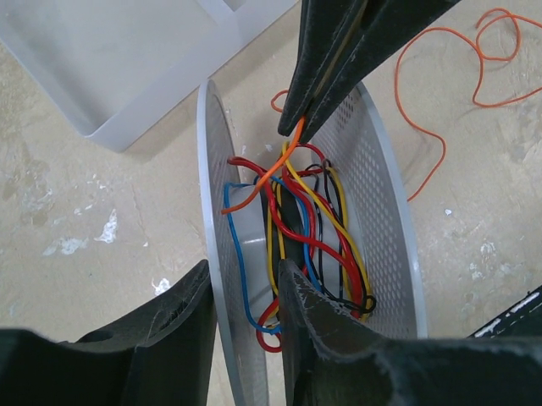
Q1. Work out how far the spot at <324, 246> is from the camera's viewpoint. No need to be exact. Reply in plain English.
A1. The depth is 6 in.

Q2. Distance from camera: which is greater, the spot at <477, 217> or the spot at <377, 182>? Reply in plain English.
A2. The more distant is the spot at <477, 217>.

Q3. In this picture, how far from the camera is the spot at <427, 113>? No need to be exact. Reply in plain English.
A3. 13 in or so.

